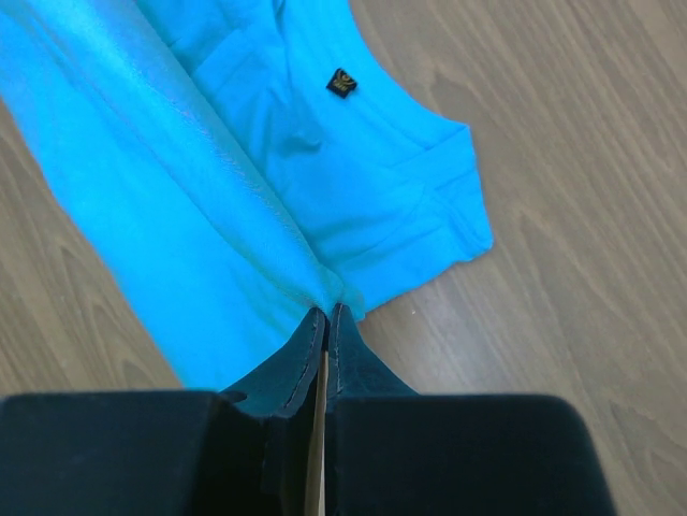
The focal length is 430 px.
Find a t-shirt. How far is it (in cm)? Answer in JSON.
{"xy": [215, 194], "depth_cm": 15.4}
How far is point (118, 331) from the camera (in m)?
0.292
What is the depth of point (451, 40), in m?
0.275
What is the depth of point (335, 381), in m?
0.083
